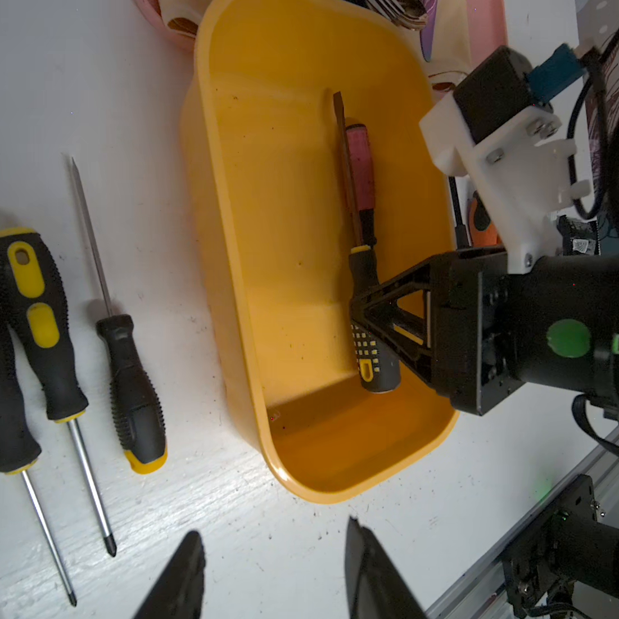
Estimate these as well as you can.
<question>Does the extended centerline of the gripper come within 0.03 metres of the storage box at pixel (267, 209)?
a: Yes b: No</question>
<answer>b</answer>
<question>Report the distance the storage box at pixel (267, 209) lies ahead of the fingertips along the gripper's heading.
a: 0.09 metres b: 0.28 metres c: 0.13 metres d: 0.19 metres</question>
<answer>d</answer>
